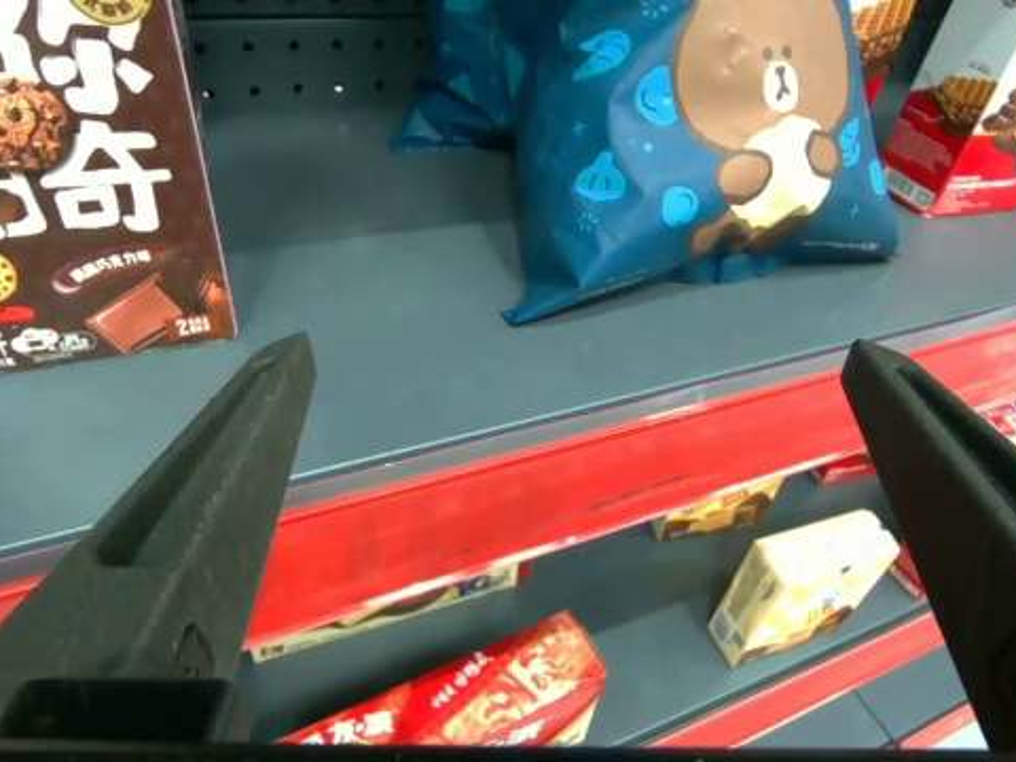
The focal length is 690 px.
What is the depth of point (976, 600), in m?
0.09
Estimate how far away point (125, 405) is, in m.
0.22
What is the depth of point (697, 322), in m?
0.29
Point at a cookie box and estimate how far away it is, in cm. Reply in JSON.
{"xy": [32, 172], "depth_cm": 19.2}
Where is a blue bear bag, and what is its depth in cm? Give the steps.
Pixel: (710, 147)
Edge pixels: (519, 167), (867, 105)
Apparent size = √((867 - 519)² + (167 - 105)²) = 353 px
Physical size ≈ 14.6 cm
Distance from the camera = focal length · physical size / apparent size = 690 · 14.6 / 353 = 28.5 cm
